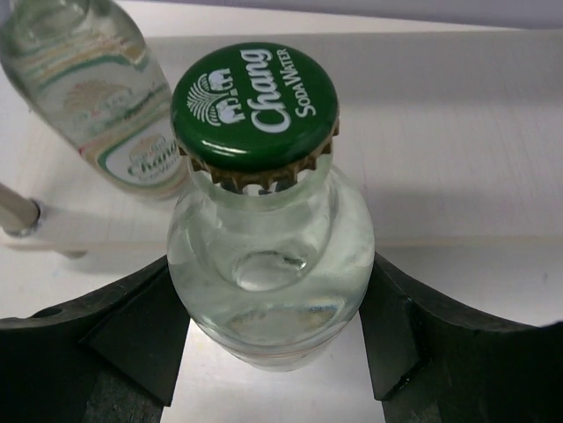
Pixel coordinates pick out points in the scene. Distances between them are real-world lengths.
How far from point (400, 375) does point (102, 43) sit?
0.168m

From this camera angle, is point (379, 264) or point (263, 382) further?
point (263, 382)

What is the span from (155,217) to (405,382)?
8.20 inches

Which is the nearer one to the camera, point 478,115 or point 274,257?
point 274,257

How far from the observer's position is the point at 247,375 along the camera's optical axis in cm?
26.3

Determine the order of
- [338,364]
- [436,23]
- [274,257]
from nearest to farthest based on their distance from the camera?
[274,257], [338,364], [436,23]

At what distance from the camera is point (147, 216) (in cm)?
24.6

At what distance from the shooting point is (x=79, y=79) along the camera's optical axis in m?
0.149

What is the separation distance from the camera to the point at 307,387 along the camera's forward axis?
26.0cm

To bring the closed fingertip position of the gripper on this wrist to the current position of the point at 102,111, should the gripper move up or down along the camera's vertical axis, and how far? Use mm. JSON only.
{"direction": "up", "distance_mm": 64}

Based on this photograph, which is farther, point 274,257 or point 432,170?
point 432,170

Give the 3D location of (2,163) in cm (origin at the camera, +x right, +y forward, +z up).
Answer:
(-28.4, 33.8, 4.6)

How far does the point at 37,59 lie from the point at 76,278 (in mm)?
208

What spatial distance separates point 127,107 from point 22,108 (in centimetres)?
29.5

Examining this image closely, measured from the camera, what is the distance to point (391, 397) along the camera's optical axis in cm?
9.1

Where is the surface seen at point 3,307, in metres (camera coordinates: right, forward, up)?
(-0.237, 0.285, -0.082)

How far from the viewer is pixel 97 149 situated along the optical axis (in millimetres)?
180

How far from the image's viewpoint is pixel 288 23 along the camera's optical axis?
0.409 meters

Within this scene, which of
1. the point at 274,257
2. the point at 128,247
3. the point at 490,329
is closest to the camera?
the point at 490,329

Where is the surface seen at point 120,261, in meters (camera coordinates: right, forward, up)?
(-0.146, 0.300, -0.045)

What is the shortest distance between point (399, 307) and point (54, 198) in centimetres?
26.2

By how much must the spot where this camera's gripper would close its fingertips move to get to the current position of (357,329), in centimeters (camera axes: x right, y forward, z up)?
(6.0, 12.7, -7.7)

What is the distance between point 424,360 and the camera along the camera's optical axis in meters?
0.069

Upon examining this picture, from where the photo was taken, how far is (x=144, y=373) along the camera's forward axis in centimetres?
9.2

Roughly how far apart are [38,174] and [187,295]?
234 millimetres

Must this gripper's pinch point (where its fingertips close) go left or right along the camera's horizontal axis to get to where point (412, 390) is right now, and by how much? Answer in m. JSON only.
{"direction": "right", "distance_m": 0.033}

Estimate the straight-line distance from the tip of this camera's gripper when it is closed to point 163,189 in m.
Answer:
0.121
